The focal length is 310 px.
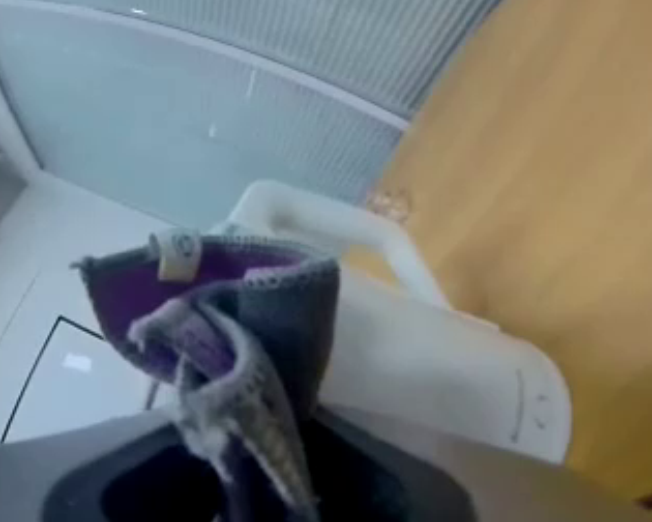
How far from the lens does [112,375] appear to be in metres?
1.178

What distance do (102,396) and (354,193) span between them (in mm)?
1389

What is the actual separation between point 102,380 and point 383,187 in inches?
55.56

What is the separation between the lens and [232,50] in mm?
687

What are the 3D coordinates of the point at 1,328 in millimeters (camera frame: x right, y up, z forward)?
(-1857, -436, 1220)

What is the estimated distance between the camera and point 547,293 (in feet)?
0.812

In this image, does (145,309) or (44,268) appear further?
(44,268)

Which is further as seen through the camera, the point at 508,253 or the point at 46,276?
the point at 46,276

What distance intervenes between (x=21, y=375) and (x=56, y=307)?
450 millimetres

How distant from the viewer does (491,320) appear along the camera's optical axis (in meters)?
0.297

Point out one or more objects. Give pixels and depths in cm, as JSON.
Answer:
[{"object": "kettle", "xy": [435, 355], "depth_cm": 16.3}, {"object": "cloth", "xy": [249, 398], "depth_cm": 6.5}]

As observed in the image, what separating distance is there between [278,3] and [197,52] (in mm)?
278

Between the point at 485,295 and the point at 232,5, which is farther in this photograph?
the point at 232,5

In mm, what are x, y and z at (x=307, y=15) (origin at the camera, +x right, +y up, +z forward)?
(-23, 563, 604)

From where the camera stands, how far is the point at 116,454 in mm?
56

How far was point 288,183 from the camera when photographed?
43.77 inches

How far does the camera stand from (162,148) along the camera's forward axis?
1.068 metres

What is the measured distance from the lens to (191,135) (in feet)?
3.243
